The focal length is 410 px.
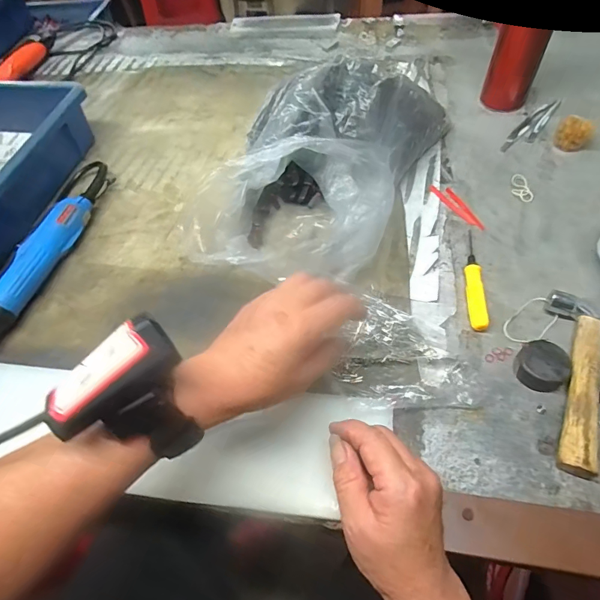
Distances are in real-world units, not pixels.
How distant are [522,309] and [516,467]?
0.483 ft

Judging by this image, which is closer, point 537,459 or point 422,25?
point 537,459

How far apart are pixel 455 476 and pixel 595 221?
12.50 inches

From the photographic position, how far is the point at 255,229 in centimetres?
46.6

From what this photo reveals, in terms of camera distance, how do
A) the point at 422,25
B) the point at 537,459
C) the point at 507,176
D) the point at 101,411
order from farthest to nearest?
1. the point at 422,25
2. the point at 507,176
3. the point at 537,459
4. the point at 101,411

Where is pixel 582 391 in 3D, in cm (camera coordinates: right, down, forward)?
(22.2, 7.2, 32.2)

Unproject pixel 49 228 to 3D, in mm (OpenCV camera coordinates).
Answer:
(-279, -80, 457)

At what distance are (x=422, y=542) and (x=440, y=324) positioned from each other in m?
0.199

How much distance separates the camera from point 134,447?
23.1 cm

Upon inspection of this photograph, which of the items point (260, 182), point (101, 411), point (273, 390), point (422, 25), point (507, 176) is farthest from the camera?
point (422, 25)

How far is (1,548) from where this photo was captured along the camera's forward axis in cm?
19.7

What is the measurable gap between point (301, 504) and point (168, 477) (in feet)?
0.347

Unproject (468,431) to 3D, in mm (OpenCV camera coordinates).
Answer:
(135, 105, 328)

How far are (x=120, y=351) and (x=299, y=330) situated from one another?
0.103m

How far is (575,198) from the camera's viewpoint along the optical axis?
17.88 inches

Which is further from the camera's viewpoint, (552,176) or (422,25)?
(422,25)

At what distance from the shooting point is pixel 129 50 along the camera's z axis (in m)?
0.743

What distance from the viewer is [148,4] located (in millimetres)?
1803

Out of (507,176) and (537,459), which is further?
(507,176)

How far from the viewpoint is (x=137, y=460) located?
9.24 inches

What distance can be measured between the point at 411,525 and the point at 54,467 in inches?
7.84

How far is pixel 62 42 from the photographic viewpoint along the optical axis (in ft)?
2.520

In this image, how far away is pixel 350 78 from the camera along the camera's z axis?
1.579 feet
